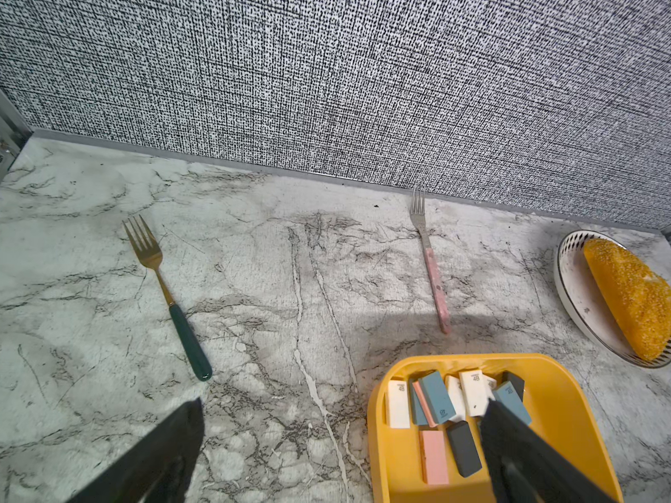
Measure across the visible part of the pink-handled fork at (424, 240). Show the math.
True size ≈ 21.0 cm
Endpoints: (414, 190), (443, 332)
Size in the image = √((443 - 414)² + (332 - 190)²) = 145 px
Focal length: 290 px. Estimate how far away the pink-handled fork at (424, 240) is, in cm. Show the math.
Depth = focal length · true size / size in the image = 290 · 21.0 / 145 = 42.0 cm
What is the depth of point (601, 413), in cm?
37.0
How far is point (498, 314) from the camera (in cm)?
39.8
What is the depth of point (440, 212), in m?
0.456
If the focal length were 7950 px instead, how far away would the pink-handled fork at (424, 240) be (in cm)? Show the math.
Depth = focal length · true size / size in the image = 7950 · 21.0 / 145 = 1151.4 cm
